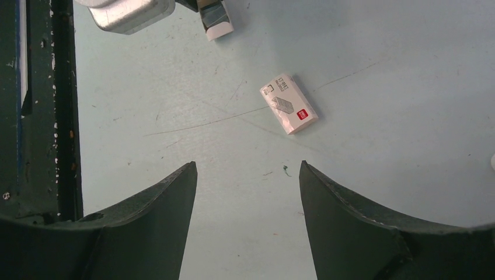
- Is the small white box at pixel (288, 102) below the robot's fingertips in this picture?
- no
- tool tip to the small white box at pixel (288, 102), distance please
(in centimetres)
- 11.1 centimetres
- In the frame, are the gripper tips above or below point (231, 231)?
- above
